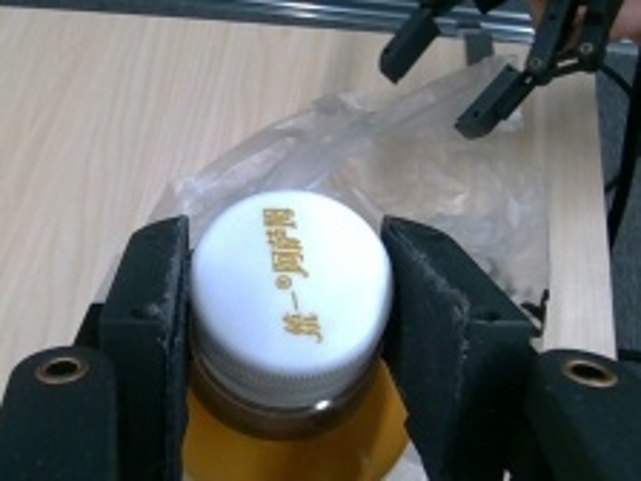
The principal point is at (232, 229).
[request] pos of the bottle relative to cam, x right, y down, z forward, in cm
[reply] (1.0, 3.2, 9.4)
